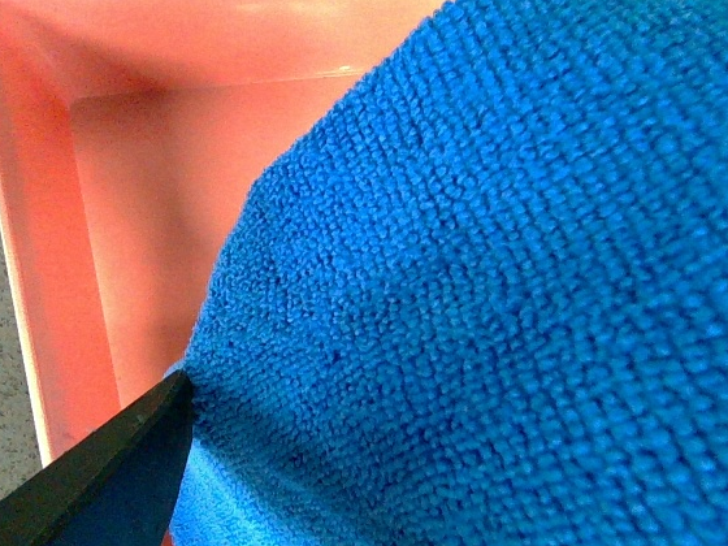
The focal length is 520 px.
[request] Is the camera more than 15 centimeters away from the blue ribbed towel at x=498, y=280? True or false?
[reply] False.
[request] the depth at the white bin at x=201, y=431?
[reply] I can't see the white bin here.
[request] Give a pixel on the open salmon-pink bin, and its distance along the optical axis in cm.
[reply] x=111, y=200, 29.6 centimeters
